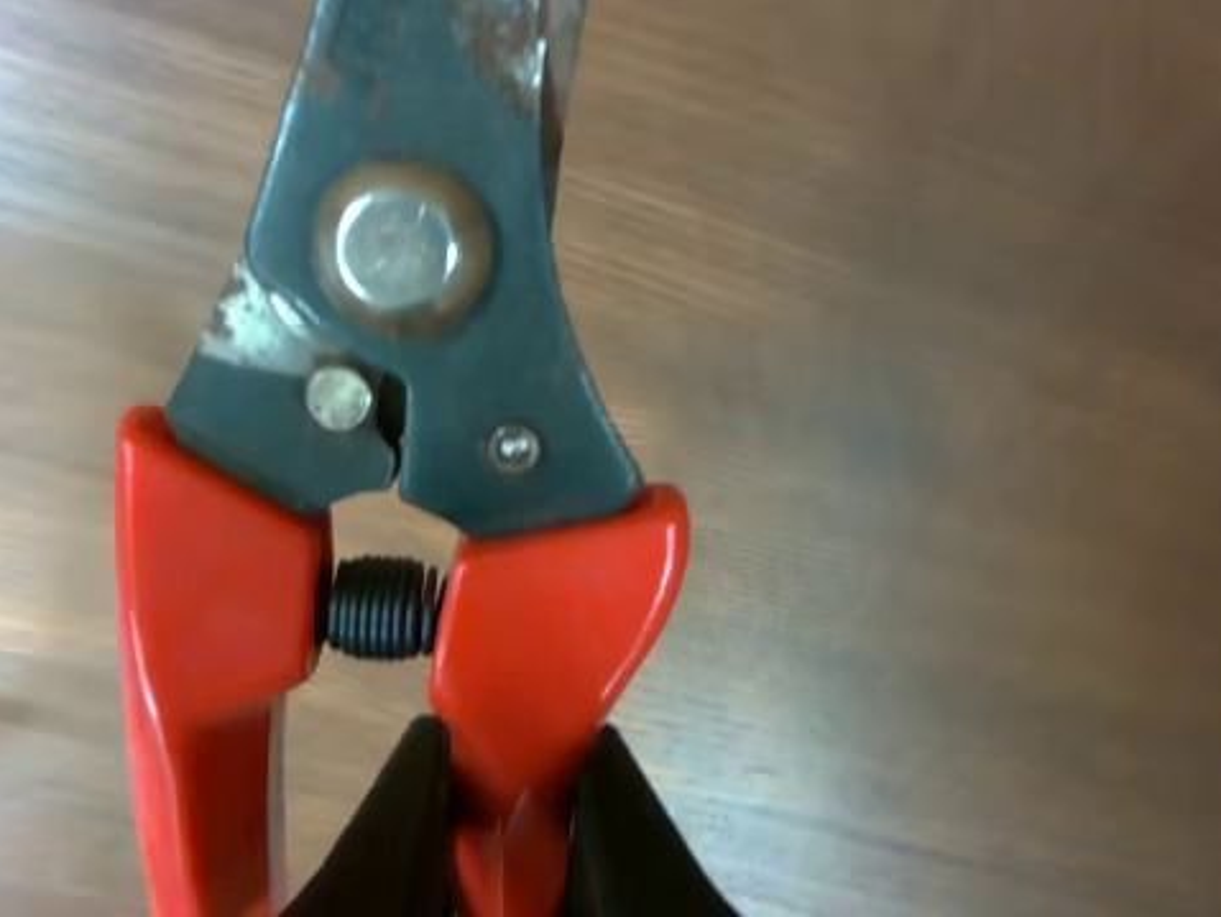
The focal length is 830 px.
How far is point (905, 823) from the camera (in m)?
0.229
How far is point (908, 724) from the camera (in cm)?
22.1
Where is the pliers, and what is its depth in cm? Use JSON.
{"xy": [384, 371], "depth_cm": 7.3}
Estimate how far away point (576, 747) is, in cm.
7.7
